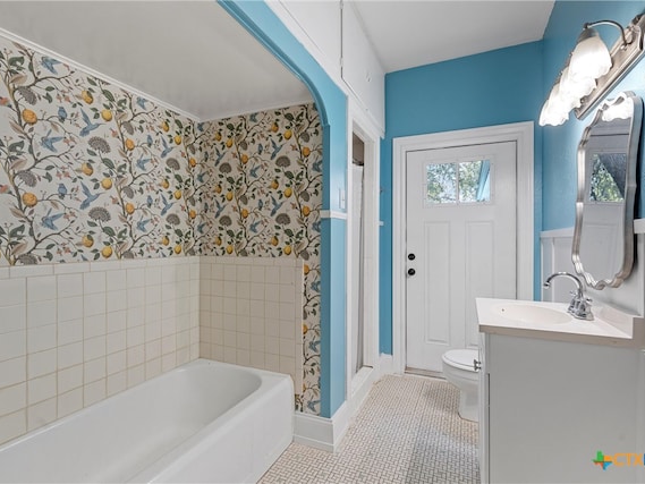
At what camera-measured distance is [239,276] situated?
2.11m

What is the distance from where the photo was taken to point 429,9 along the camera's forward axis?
2.11 metres

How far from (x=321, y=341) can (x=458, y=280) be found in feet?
4.56

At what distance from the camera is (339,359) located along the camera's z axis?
197cm

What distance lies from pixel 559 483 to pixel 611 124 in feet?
4.31

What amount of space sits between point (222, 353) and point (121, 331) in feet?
2.11

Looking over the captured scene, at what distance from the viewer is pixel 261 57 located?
153 cm

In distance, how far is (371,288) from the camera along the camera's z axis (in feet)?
8.93

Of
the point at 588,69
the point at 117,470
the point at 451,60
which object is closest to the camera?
the point at 588,69

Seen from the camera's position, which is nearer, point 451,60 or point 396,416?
point 396,416

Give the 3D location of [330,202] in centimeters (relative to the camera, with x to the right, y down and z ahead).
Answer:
(5, -23, 183)

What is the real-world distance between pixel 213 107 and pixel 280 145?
53cm

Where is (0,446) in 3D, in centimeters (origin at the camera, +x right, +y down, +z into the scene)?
(-125, 79, 126)

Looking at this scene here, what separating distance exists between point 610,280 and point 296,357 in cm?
155

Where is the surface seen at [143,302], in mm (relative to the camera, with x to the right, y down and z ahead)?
(-1039, 349, 1881)

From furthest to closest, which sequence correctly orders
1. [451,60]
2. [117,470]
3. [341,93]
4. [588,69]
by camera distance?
[451,60]
[341,93]
[117,470]
[588,69]

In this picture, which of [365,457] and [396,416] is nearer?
[365,457]

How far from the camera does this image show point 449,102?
2.64 meters

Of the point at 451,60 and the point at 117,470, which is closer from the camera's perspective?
the point at 117,470

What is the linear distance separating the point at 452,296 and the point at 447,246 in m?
0.42

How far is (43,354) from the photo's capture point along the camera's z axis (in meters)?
1.42

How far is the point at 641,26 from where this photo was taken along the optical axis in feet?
3.35

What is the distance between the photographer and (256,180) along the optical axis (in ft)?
6.79
